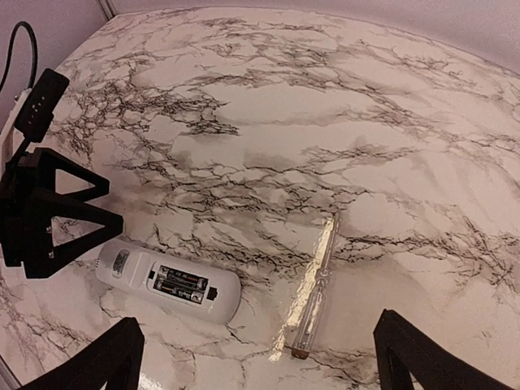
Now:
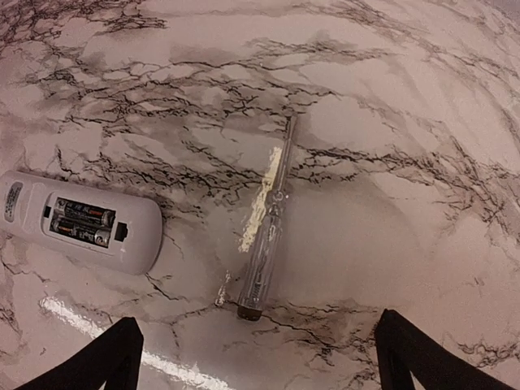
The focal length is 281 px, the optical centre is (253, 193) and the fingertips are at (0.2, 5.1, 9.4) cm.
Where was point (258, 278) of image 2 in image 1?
[307, 329]
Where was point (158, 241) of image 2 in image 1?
[237, 302]
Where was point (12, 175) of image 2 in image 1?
[118, 243]
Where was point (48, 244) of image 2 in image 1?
[148, 297]
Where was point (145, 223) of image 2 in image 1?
[230, 288]
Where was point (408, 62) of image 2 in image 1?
[429, 156]
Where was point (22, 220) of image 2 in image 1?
[129, 278]
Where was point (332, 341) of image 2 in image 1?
[360, 379]
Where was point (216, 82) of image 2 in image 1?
[280, 185]
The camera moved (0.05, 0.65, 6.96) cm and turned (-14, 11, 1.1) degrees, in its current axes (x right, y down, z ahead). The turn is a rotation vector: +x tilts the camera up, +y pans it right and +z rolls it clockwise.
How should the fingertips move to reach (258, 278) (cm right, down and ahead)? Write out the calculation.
Match in image 1: (307, 329)
Lens distortion: too large to triangulate
Depth ≈ 15.5 cm
Right of the camera ≈ 0.3 cm
Down from the camera ≈ 4.9 cm
From the fingertips = (right, down, depth) - fingertips = (0.3, 4.9, 15.5) - (0.2, 5.1, 9.4) = (0.1, -0.2, 6.1) cm
If I closed now, would that point be between the fingertips? no
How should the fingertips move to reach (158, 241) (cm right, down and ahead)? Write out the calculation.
Match in image 1: (237, 302)
Lens distortion: too large to triangulate
Depth ≈ 15.3 cm
Right of the camera ≈ -5.5 cm
Down from the camera ≈ 2.8 cm
From the fingertips = (right, down, depth) - fingertips = (-5.5, 2.8, 15.3) - (0.2, 5.1, 9.4) = (-5.7, -2.3, 5.9) cm
If I closed now, would that point be between the fingertips? no
